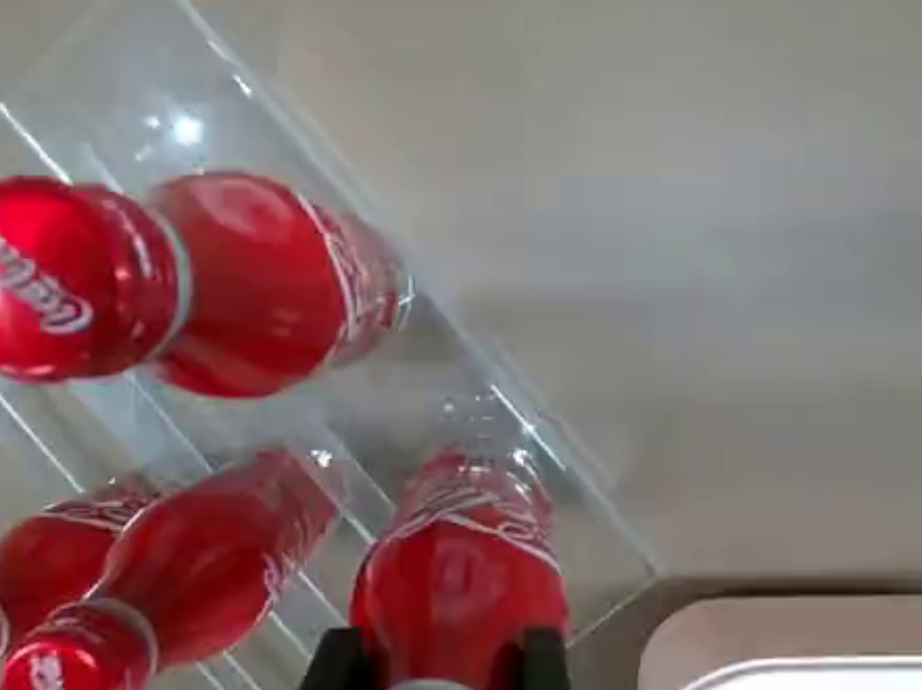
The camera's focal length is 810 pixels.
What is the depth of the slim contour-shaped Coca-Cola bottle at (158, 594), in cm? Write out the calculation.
Physical span: about 4.1 cm
Opposite edges: (116, 544), (209, 653)
Apparent span = sqrt((209 - 116)^2 + (653 - 544)^2) = 143 px
Distance from the camera = focal length * physical span / apparent span = 810 * 4.1 / 143 = 23.2 cm
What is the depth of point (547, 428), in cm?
43.9
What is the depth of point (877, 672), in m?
0.300
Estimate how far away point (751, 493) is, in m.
0.437
